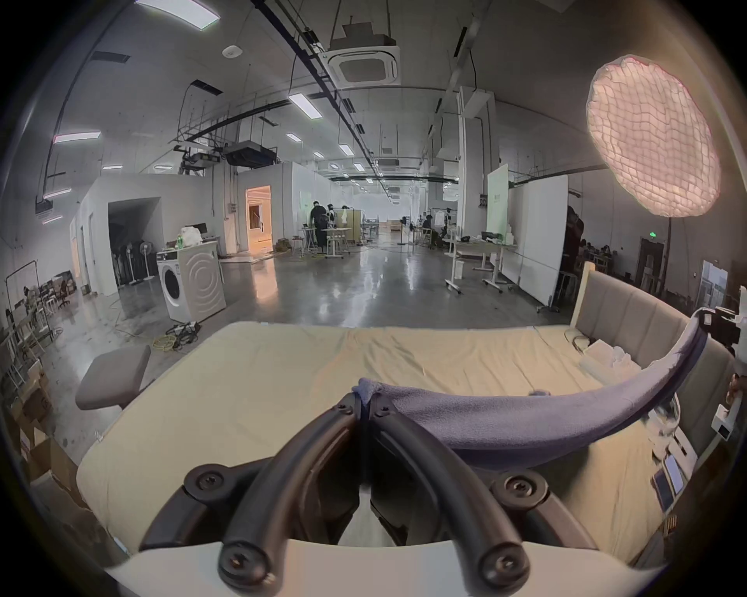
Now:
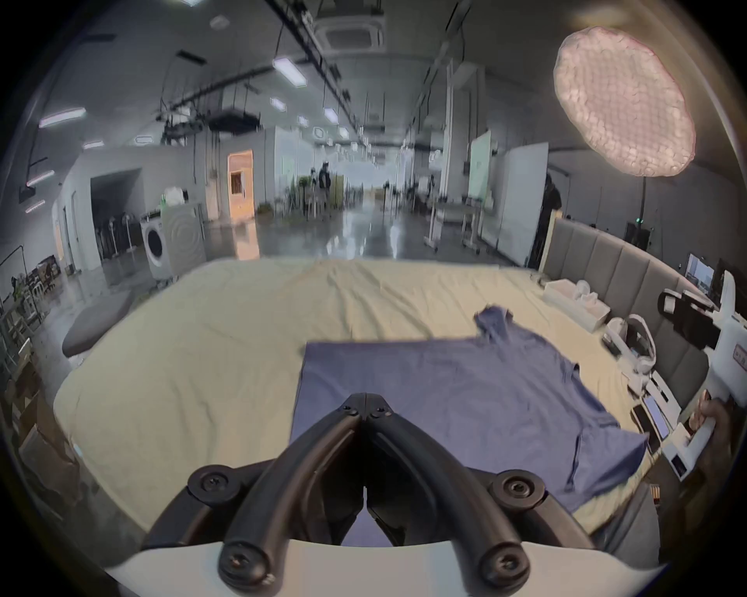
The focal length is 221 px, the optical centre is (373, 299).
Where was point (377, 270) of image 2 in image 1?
[416, 347]
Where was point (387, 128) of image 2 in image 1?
[401, 161]
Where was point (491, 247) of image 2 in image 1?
[513, 283]
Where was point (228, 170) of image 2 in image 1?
[246, 204]
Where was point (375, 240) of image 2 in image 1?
[395, 282]
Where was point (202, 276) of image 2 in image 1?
[224, 345]
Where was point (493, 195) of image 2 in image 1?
[513, 231]
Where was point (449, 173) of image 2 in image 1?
[466, 206]
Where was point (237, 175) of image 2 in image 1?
[255, 207]
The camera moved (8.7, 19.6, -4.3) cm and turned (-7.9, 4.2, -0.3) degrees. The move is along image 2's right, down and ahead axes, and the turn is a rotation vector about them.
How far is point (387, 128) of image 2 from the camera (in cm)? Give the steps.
Same point in image 1: (401, 161)
Lens distortion: too large to triangulate
Estimated depth ~ 582.9 cm
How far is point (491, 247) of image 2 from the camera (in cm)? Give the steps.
Same point in image 1: (513, 283)
Lens distortion: too large to triangulate
Estimated depth ~ 367.7 cm
